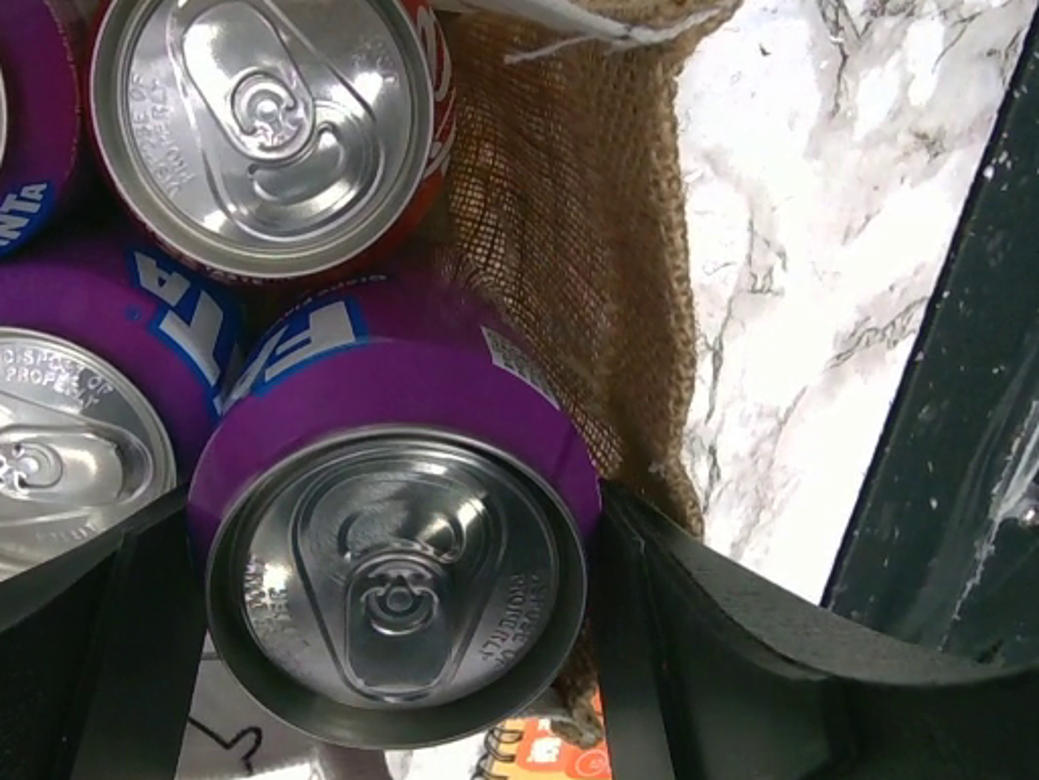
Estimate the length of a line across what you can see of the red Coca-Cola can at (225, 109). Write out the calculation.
True span ≈ 6.0 cm
Edges: (89, 93), (453, 136)
Span in the image = √((453 - 89)² + (136 - 93)²) = 367 px
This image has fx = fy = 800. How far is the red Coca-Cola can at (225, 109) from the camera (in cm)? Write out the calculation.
Distance from the camera = focal length · true span / span in the image = 800 · 6.0 / 367 = 13.1 cm
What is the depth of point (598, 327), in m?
0.136
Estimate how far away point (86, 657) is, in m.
0.086
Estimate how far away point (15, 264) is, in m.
0.140
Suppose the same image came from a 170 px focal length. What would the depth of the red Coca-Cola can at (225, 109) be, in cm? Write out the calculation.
Distance from the camera = focal length · true span / span in the image = 170 · 6.0 / 367 = 2.8 cm
